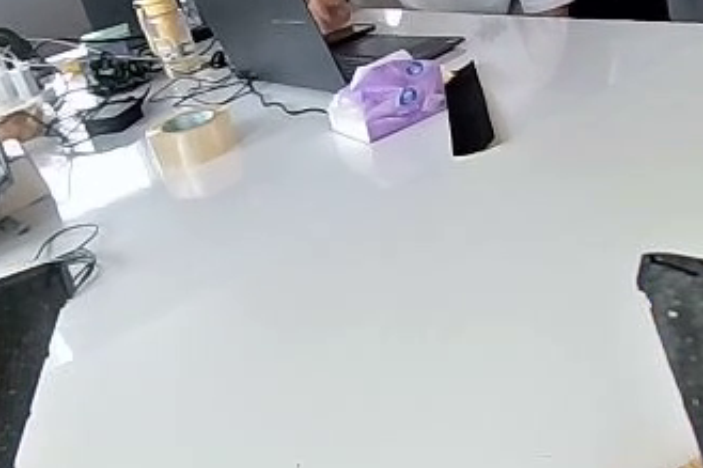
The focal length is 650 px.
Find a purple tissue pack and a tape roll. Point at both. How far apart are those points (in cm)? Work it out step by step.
Purple tissue pack: pixel (394, 92), depth ≈ 73.7 cm
Tape roll: pixel (191, 137), depth ≈ 83.5 cm
Gap across the image ≈ 25.6 cm
Depth gap = 83.5 - 73.7 = 9.8 cm
Distance = sqrt(gap across the image^2 + depth gap^2) = sqrt(25.6^2 + 9.8^2) = 27.4 cm
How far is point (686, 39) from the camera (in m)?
0.809
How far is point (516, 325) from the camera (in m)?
0.434
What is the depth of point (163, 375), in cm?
48.1
